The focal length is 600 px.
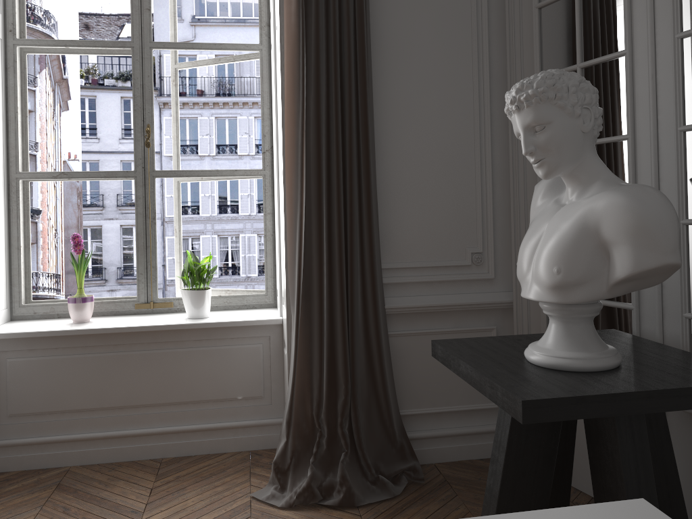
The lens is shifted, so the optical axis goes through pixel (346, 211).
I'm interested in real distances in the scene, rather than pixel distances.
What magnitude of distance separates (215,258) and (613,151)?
4.63m

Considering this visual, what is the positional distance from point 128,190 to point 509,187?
432cm

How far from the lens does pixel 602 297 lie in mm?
1713

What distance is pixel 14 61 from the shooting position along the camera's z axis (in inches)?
129

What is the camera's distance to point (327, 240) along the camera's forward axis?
2.78 m

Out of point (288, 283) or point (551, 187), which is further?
point (288, 283)

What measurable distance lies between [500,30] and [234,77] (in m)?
3.84

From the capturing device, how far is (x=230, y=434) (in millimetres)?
3126

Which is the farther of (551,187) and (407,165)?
(407,165)

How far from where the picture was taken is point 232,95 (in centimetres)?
630

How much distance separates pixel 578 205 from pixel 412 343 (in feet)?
4.54

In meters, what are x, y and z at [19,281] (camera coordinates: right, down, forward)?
(-1.78, 0.39, 3.27)

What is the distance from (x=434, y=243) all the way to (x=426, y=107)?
676 millimetres

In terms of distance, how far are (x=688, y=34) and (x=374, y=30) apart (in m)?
1.38

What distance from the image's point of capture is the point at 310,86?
2764mm

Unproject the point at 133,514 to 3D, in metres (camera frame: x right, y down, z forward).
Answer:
(-0.89, 1.26, 2.49)

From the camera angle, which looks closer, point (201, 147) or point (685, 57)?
point (685, 57)

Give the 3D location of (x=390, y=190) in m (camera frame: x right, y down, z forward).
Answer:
(0.22, -0.10, 2.94)

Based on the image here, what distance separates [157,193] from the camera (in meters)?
6.16

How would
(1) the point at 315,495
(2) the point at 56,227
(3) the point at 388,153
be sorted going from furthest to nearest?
(2) the point at 56,227 > (3) the point at 388,153 > (1) the point at 315,495

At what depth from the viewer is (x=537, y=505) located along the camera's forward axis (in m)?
1.85

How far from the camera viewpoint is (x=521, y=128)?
6.07 feet

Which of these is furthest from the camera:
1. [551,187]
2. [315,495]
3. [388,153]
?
[388,153]
